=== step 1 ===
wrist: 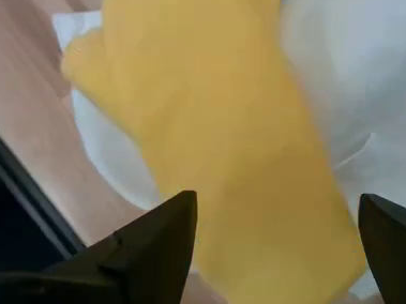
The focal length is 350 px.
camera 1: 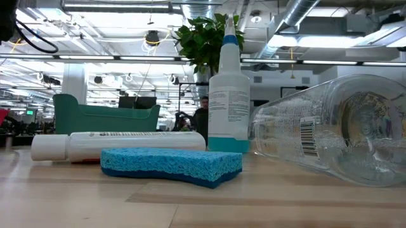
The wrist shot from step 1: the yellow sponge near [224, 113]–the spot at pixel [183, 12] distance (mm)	42
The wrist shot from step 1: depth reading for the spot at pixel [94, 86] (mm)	143
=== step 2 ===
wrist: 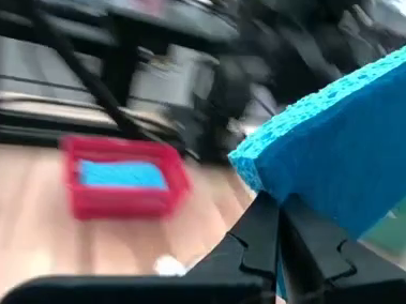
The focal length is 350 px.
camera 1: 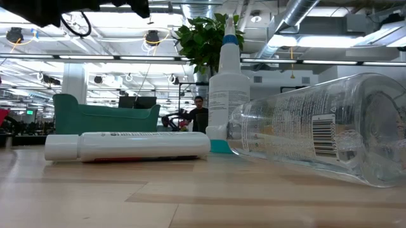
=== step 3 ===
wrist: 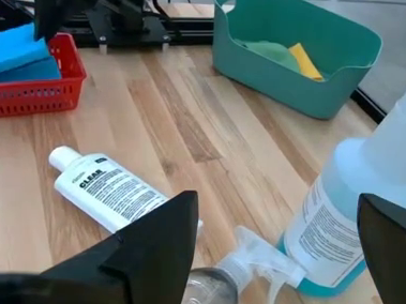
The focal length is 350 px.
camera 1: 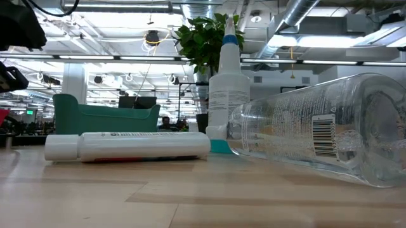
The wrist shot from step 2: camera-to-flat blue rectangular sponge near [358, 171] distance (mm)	120
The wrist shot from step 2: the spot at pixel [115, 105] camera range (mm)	553
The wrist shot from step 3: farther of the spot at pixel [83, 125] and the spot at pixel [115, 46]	spot at pixel [115, 46]
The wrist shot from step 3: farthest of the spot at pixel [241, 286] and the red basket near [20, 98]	red basket near [20, 98]
